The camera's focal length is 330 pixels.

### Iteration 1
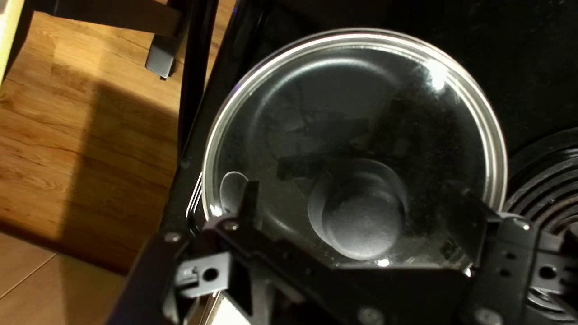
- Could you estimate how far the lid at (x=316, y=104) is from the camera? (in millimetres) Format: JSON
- {"answer_mm": 216}
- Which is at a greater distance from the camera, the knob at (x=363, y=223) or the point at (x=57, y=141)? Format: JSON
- {"answer": "point at (x=57, y=141)"}

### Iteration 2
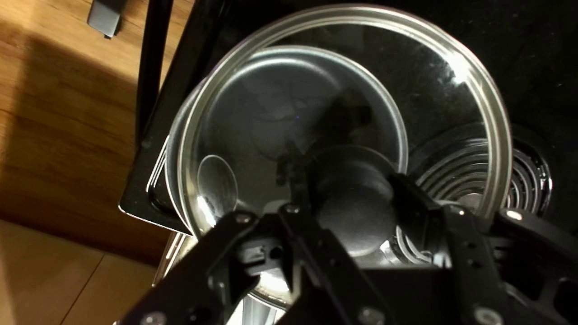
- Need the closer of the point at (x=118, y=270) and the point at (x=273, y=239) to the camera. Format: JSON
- {"answer": "point at (x=273, y=239)"}
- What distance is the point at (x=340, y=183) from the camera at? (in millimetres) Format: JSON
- {"answer_mm": 156}
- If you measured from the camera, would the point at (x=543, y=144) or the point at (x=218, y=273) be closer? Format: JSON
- {"answer": "point at (x=218, y=273)"}
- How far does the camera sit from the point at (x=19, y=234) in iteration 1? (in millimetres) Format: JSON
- {"answer_mm": 1358}

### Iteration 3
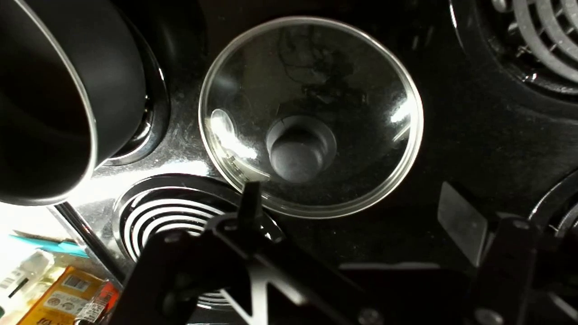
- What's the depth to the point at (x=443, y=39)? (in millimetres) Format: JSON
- {"answer_mm": 248}
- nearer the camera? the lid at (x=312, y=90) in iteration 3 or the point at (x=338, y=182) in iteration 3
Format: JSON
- {"answer": "lid at (x=312, y=90) in iteration 3"}
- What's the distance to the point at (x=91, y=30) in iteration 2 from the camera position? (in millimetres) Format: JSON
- {"answer_mm": 1083}
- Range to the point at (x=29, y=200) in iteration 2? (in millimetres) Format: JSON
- {"answer_mm": 1288}
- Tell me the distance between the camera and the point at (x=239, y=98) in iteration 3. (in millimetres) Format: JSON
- {"answer_mm": 298}
